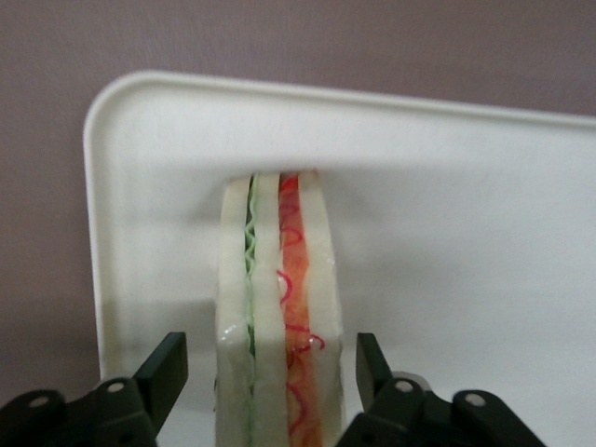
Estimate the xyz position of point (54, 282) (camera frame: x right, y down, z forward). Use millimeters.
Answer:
(-133, 29, 194)

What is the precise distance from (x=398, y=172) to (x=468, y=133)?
4.5 cm

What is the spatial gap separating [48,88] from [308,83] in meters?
0.124

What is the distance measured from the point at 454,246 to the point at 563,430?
181 mm

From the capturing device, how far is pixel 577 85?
0.198 meters

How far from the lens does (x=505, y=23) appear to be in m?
0.185

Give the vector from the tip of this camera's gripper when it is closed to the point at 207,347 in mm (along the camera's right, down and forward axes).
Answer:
(-43, 18, 48)

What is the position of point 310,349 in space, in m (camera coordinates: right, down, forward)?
(0.004, 0.044, 0.132)

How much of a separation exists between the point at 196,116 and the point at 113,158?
0.151 feet

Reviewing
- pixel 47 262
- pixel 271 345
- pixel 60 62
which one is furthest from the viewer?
pixel 47 262

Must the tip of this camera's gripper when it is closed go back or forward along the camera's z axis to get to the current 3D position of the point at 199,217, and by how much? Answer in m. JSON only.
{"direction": "forward", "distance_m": 0.027}

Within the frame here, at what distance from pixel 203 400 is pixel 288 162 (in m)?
0.153

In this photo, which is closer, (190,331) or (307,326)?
(307,326)

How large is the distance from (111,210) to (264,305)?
10.1cm

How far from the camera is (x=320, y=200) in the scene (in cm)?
17.6

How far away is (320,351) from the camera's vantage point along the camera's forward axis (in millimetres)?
132

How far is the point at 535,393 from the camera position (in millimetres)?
254

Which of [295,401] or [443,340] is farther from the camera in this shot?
[443,340]

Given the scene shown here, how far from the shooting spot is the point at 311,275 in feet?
0.486

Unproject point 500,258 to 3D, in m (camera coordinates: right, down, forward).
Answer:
(0.123, 0.019, 0.221)

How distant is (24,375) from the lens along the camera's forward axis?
207mm

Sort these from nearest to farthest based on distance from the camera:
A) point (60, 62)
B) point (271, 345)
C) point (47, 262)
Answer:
point (271, 345) < point (60, 62) < point (47, 262)

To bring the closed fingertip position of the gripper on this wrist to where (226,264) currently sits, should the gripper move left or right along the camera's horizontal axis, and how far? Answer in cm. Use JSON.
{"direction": "left", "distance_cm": 1.9}

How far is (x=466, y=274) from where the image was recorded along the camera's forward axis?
0.725 ft

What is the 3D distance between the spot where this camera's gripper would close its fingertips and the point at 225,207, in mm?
68

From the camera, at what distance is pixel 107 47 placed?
6.59 inches

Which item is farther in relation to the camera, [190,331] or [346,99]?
[190,331]
